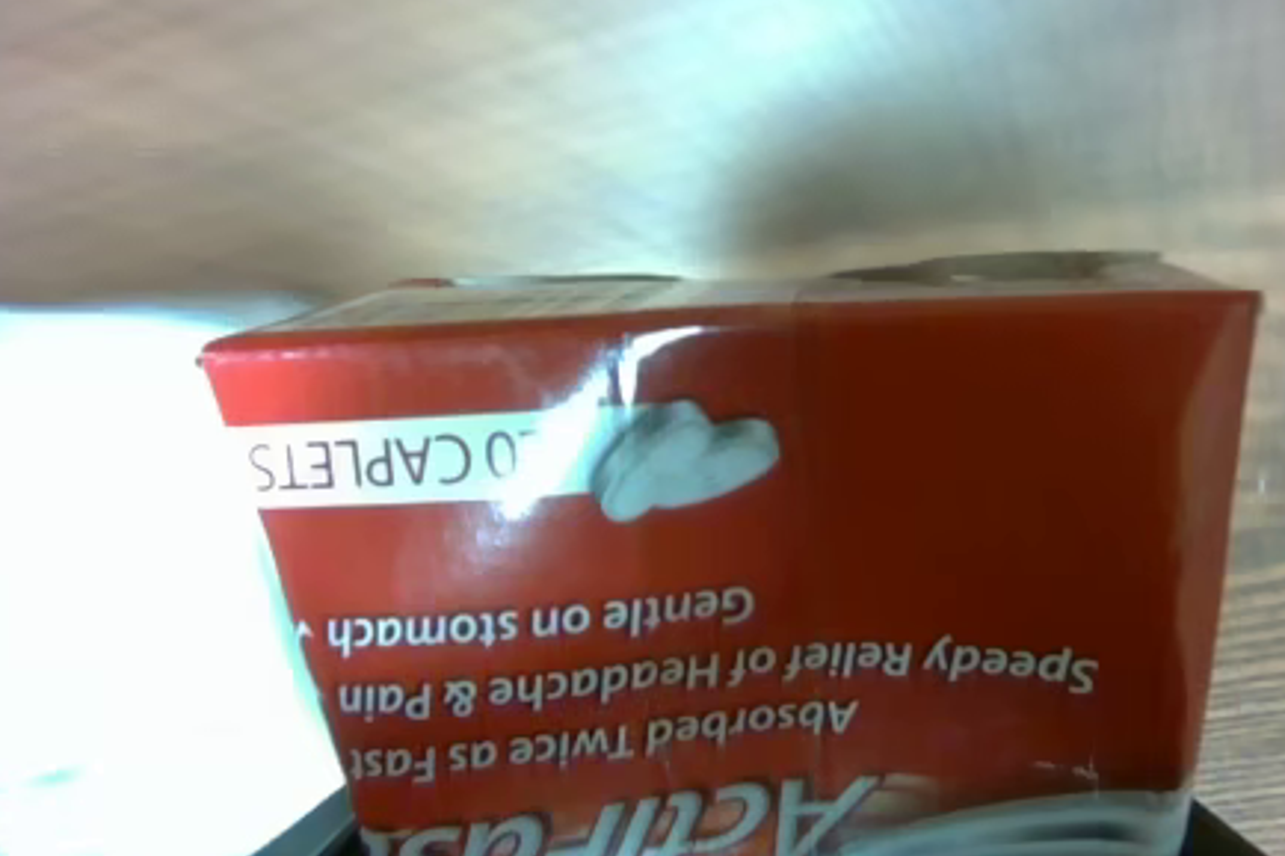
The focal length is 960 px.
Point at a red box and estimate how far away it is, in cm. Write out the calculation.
Location: (797, 623)
Endpoints: (291, 614), (1218, 614)
Span in the image = 1218 - 291 = 927 px
Physical span: about 5.6 cm
Distance from the camera = focal length * physical span / span in the image = 960 * 5.6 / 927 = 5.8 cm
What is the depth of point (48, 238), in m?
0.206
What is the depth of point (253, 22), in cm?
18.9
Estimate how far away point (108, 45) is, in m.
0.193
